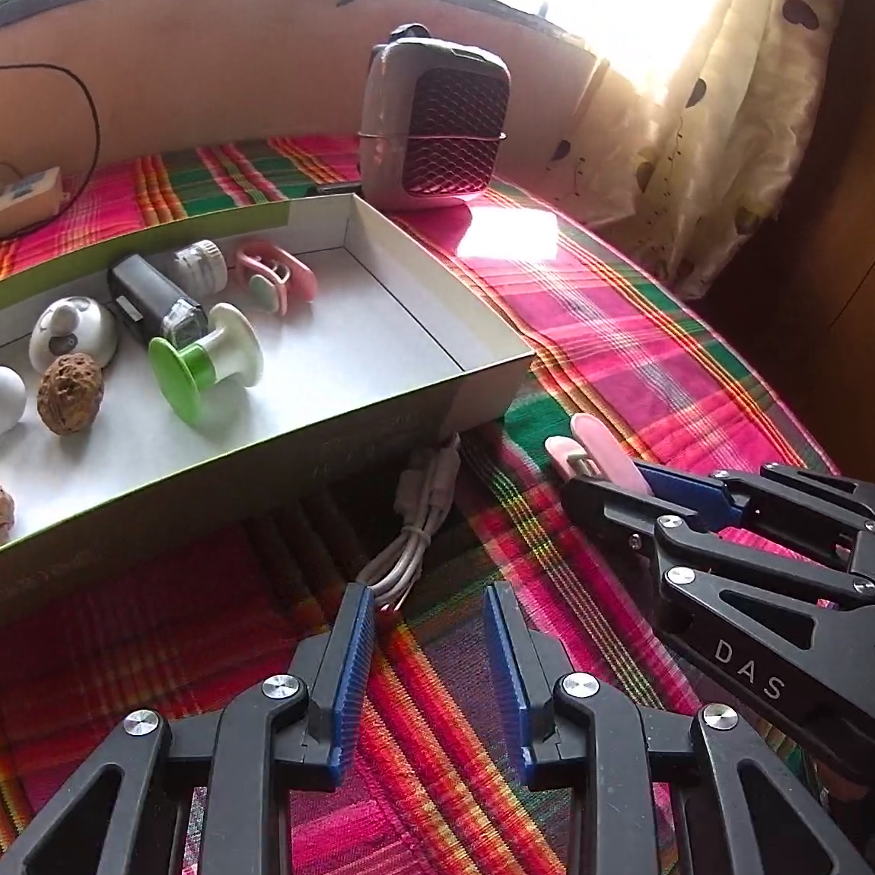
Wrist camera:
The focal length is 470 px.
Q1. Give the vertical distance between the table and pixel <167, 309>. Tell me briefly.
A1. It's 1.1 inches up.

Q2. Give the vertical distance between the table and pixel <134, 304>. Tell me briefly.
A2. It's 0.9 inches up.

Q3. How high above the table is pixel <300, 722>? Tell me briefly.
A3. Its height is 1.6 inches.

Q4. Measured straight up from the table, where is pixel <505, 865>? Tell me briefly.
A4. It's 0.0 inches up.

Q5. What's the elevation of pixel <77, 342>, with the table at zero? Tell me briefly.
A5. It's 0.7 inches up.

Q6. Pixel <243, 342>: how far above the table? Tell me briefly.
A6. It's 1.1 inches up.

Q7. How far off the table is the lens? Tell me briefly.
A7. The camera is at 5.1 inches.

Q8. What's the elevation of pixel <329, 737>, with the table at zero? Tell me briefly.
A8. It's 1.8 inches up.

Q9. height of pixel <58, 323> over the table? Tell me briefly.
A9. Its height is 1.0 inches.

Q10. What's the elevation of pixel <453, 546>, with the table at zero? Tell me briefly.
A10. It's 0.0 inches up.

